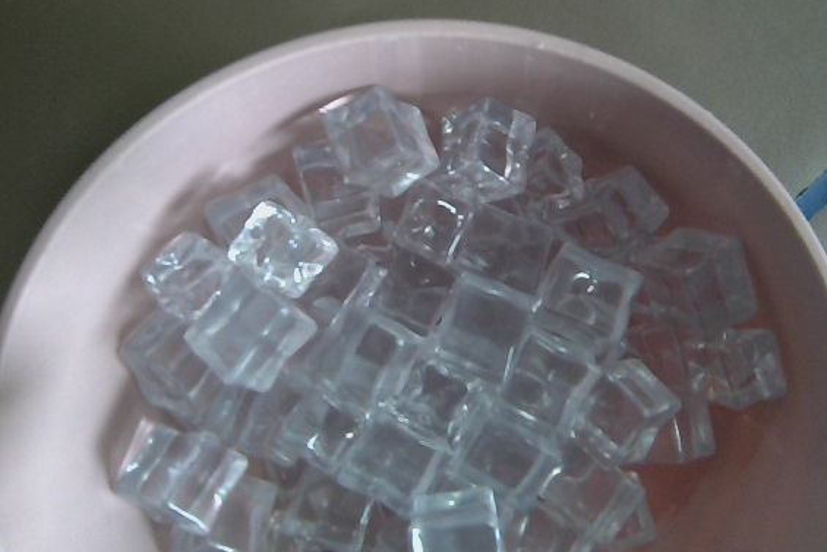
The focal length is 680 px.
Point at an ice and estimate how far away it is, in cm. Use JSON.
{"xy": [378, 138], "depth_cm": 17.7}
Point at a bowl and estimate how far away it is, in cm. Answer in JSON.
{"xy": [779, 489], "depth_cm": 18.2}
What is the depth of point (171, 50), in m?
0.235
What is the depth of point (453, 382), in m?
0.189
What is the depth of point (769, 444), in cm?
18.7
